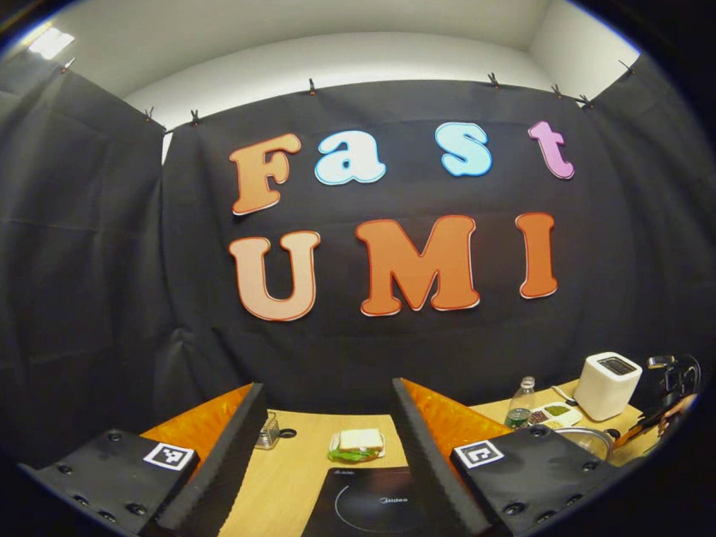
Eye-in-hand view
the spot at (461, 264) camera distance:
29 inches
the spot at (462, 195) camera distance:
29 inches
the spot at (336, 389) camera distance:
31 inches
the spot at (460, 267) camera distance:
29 inches
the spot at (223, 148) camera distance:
34 inches
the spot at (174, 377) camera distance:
26 inches
